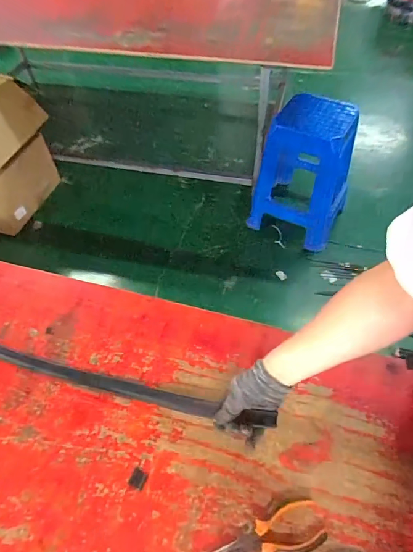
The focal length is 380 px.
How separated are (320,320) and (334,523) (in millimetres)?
279

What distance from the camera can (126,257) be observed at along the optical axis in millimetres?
1844

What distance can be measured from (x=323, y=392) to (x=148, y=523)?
328 millimetres

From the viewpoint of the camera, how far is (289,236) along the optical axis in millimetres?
1844

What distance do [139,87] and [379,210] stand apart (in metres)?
1.774

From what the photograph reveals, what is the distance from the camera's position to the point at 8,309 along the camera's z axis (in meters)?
0.755

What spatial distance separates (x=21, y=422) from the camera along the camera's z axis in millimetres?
613

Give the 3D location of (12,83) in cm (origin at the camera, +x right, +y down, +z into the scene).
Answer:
(-83.5, -82.4, 163.7)

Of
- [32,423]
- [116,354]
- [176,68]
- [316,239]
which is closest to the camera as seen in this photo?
[32,423]

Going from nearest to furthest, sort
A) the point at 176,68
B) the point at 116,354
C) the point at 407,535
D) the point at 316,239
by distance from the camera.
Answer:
1. the point at 407,535
2. the point at 116,354
3. the point at 316,239
4. the point at 176,68

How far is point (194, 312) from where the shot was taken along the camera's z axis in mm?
727

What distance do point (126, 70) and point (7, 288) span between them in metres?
2.240

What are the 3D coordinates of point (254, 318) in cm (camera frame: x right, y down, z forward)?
(21.7, 18.9, 170.7)

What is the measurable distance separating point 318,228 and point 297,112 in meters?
0.548

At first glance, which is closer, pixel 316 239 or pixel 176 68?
pixel 316 239

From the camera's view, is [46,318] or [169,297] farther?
[169,297]

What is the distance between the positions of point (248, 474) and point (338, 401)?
0.620ft

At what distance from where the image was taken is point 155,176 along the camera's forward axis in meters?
2.005

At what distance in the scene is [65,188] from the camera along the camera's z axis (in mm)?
1987

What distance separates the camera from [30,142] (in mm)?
1793

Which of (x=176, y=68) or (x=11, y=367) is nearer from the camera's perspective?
(x=11, y=367)

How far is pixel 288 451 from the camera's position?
0.576 metres

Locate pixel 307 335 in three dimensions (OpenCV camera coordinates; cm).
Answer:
(13.6, 8.0, 51.3)
